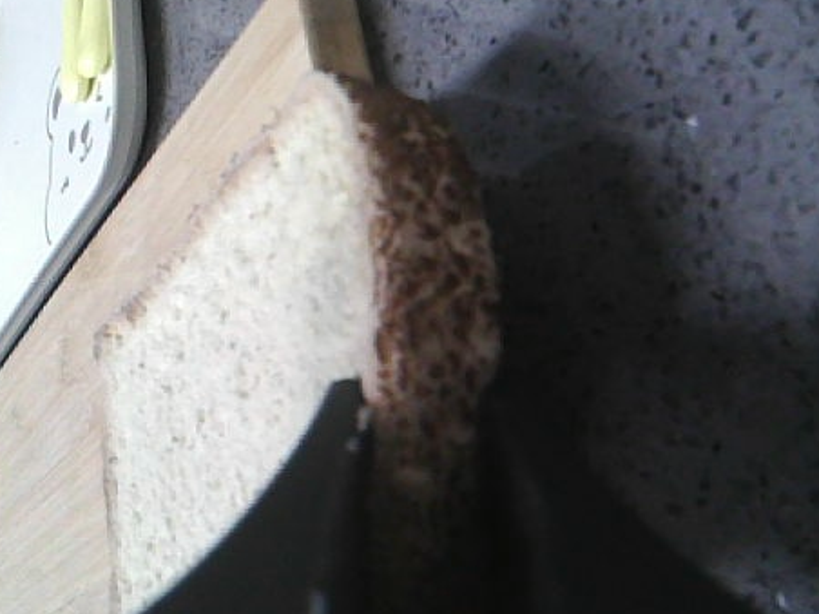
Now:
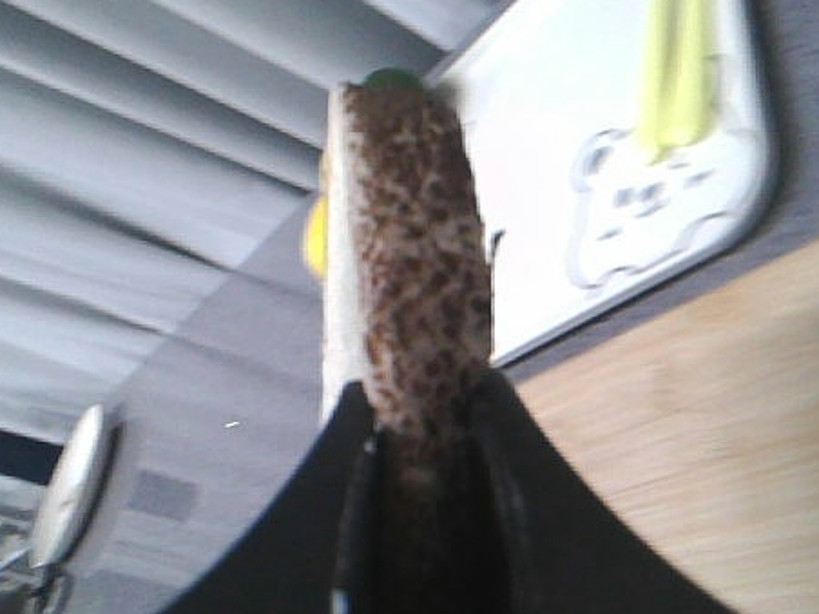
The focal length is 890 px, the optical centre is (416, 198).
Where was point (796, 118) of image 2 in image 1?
[163, 30]
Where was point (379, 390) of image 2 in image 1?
moved
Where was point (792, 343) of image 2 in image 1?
[125, 294]
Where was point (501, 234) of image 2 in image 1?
[11, 195]
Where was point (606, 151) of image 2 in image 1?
[63, 88]
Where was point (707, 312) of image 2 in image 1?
[85, 269]
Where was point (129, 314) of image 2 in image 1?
out of view
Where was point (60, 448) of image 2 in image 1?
out of view
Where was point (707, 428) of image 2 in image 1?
[85, 398]
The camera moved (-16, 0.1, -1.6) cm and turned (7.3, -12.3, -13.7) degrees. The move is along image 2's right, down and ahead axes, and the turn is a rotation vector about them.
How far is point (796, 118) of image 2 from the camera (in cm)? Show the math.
Same point in image 1: (163, 30)
Lens distortion: small
Without the rotation = (163, 30) rotated by (-7.3, 12.3, 13.7) degrees = (393, 118)
Parallax in x = 393 - 796 = -403 px
Pixels from centre = 393 - 416 = -23 px
Depth = (focal length · move right - pixels from centre · move ahead) / parallax = (890 · (-16) - (-23) · (-1.6)) / (-403) = (-14240 - 36.8) / (-403) = -14276.8 / (-403) = 35.4 cm
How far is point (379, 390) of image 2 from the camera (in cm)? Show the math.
Same point in image 1: it moved, so can't triangulate
Depth by eye ≈ 9.7 cm
